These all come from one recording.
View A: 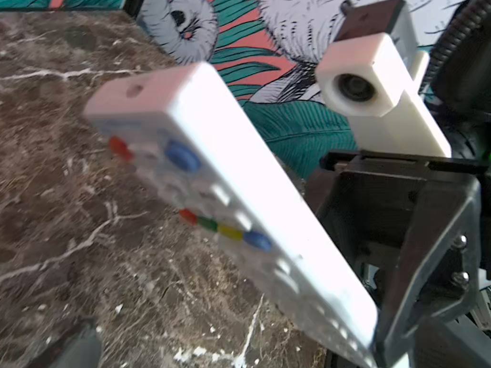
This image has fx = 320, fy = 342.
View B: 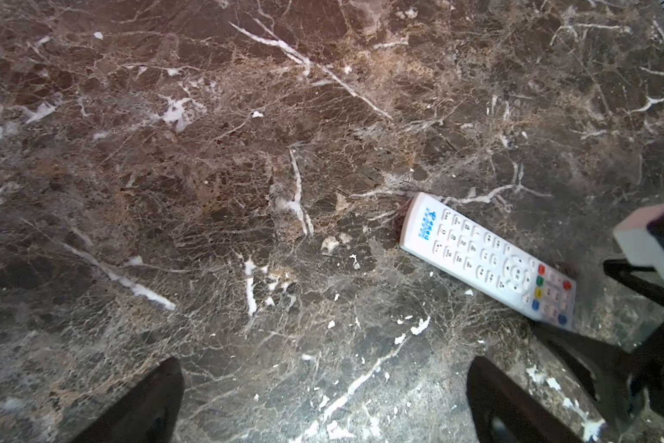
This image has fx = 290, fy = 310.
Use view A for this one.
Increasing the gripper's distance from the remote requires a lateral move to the right.
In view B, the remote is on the right.
